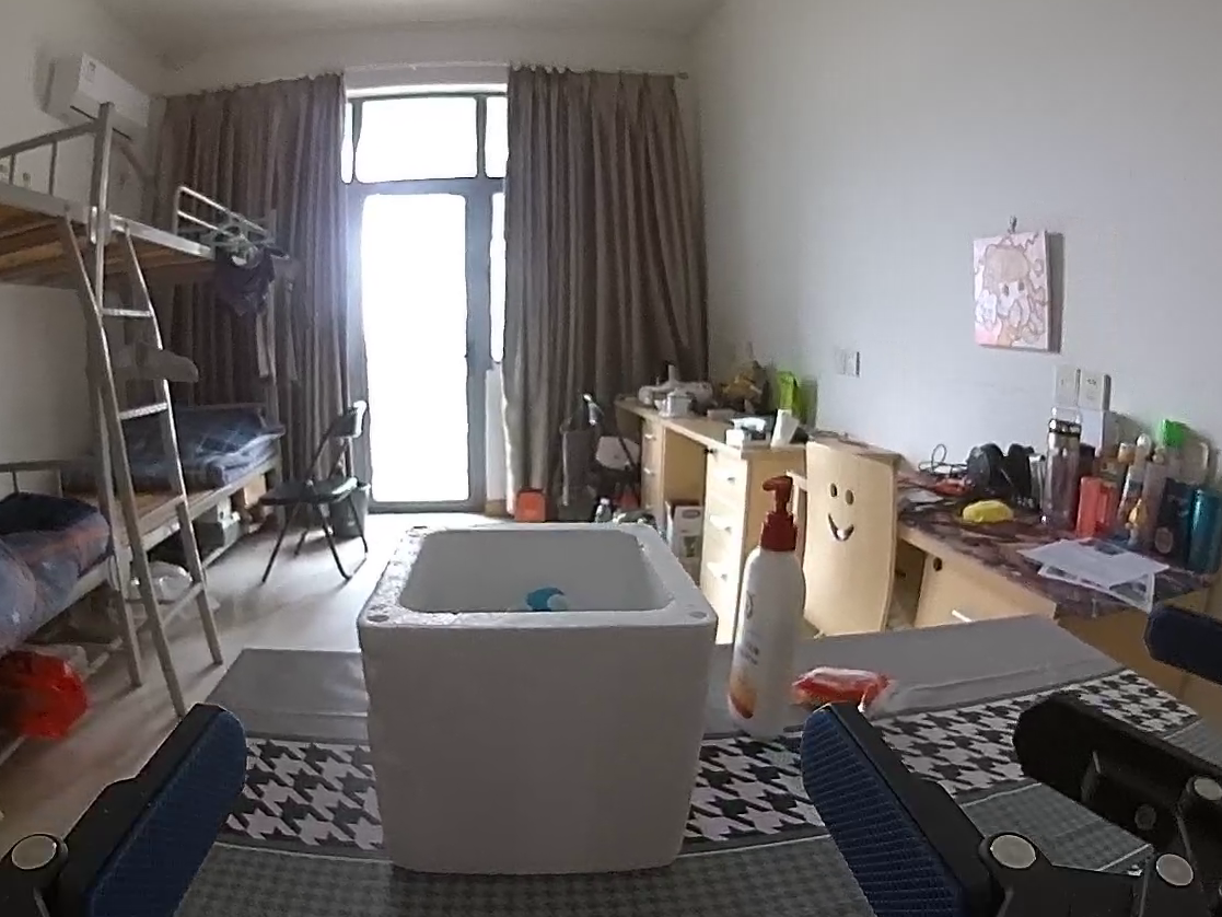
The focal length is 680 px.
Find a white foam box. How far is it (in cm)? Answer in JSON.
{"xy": [531, 744], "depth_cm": 32.1}
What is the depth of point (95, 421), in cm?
168.7
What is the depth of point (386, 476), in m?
4.095
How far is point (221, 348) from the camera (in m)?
3.659
